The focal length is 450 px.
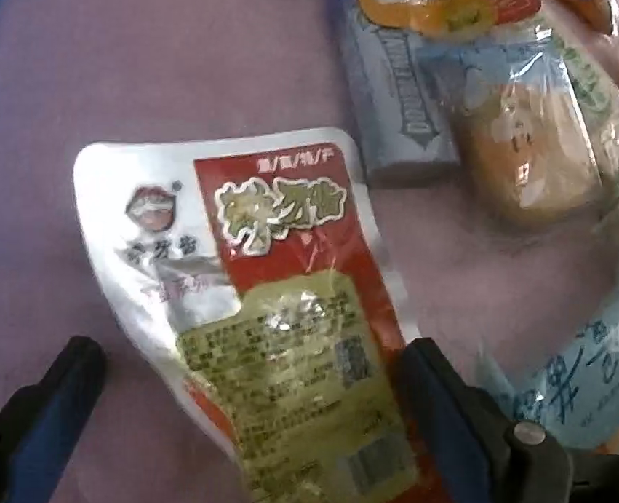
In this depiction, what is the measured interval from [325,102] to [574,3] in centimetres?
17.3

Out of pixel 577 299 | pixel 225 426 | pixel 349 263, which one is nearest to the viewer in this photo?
pixel 225 426

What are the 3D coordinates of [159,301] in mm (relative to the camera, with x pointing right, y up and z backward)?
(-35, -12, -100)

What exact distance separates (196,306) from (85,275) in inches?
1.49

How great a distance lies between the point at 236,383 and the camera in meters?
0.102

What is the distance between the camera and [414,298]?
13.2cm

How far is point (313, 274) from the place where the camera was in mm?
117

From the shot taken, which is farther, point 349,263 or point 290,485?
point 349,263

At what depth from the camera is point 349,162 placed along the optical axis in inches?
5.22

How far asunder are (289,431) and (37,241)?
0.088 m

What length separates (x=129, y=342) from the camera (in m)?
0.112

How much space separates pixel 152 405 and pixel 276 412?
0.034m

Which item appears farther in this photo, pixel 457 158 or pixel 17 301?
pixel 457 158

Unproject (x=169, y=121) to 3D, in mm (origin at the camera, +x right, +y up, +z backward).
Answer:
(-44, 41, -131)

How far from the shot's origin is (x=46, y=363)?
0.105 meters

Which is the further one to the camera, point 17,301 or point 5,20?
point 5,20

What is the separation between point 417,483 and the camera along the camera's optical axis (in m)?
0.108

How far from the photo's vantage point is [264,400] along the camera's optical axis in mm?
103

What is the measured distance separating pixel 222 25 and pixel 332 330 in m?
0.112

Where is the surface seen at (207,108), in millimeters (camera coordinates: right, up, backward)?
(-32, 45, -134)

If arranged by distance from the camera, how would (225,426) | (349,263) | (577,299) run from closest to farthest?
(225,426), (349,263), (577,299)

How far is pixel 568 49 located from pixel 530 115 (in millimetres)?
72

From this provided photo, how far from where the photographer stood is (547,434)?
7.3 cm
